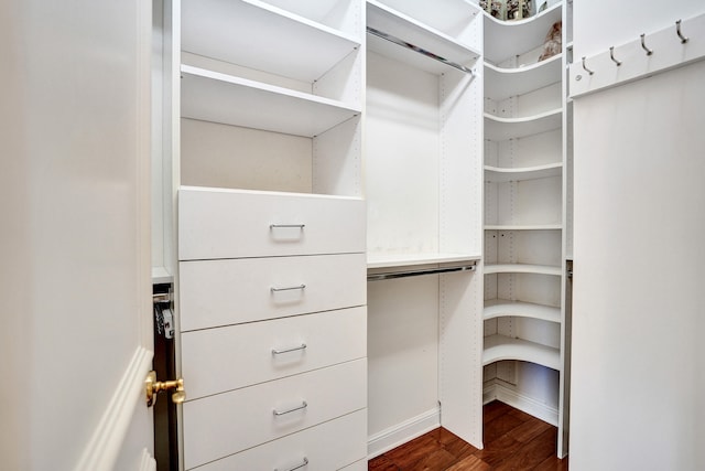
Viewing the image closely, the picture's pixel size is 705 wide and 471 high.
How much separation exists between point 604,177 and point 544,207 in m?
1.07

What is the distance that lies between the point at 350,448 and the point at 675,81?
5.42ft

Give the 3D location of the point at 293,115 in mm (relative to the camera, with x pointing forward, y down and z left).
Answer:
(1317, -489, 240)

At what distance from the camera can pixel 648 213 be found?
3.37 feet

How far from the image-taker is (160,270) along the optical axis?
120 cm

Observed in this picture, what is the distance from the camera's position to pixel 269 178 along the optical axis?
4.85 feet

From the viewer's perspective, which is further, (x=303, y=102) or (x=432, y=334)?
(x=432, y=334)

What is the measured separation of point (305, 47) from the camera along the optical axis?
128 cm

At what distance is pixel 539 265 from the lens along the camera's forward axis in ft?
7.02

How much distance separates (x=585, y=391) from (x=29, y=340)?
1531 millimetres

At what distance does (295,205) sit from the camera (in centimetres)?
112

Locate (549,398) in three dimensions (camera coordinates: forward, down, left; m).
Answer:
(2.09, 1.05, -1.27)

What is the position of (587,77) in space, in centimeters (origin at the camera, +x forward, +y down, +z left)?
(115, -56, -84)

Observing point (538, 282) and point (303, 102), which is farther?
point (538, 282)

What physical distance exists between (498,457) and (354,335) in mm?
1202

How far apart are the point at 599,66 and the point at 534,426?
2.02m

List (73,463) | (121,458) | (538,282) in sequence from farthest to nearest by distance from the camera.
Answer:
(538,282) > (121,458) > (73,463)

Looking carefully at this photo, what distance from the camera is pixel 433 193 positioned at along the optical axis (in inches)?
79.0

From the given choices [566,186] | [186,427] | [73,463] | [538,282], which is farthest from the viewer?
[538,282]

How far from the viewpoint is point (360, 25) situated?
1.30 m

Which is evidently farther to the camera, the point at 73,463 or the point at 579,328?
the point at 579,328

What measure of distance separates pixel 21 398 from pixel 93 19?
369mm

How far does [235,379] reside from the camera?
1032 millimetres
